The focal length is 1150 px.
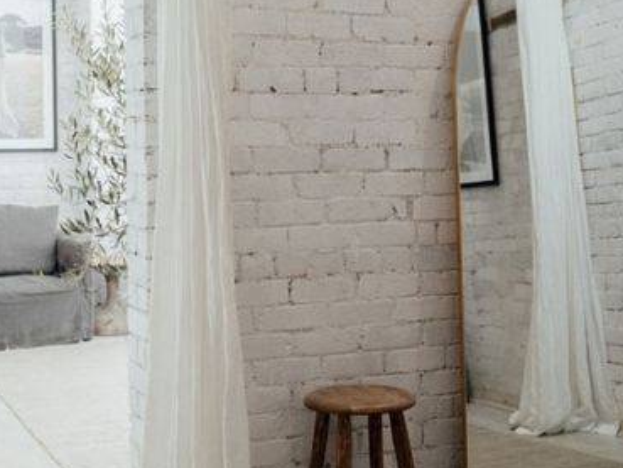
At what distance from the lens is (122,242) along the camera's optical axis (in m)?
5.22

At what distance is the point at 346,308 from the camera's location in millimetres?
3781

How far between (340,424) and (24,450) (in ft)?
6.53

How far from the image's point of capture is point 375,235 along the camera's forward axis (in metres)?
3.80

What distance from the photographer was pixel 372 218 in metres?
3.80

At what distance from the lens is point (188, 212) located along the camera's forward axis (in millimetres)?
3199

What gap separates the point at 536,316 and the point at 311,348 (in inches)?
30.6

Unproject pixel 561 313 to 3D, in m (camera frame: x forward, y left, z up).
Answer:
(3.93, -0.85, -0.27)

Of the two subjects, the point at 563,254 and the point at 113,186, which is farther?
the point at 113,186

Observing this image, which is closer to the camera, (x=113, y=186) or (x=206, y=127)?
(x=206, y=127)

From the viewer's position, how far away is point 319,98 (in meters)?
3.69

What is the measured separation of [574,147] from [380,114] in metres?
0.71

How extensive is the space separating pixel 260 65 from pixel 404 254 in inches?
31.6

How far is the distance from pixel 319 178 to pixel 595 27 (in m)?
1.15

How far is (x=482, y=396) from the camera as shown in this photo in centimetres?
384

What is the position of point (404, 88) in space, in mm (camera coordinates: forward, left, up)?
(3810, -310, 485)

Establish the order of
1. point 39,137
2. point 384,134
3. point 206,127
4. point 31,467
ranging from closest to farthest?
point 206,127 → point 384,134 → point 31,467 → point 39,137

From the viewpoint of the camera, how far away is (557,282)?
392cm

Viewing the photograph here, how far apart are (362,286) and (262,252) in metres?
0.38

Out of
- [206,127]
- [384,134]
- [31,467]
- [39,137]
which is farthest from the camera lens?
[39,137]

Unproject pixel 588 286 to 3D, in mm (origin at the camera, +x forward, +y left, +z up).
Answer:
(3977, -958, -180)

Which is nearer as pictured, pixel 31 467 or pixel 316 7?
pixel 316 7

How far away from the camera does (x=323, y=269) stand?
3.73 metres
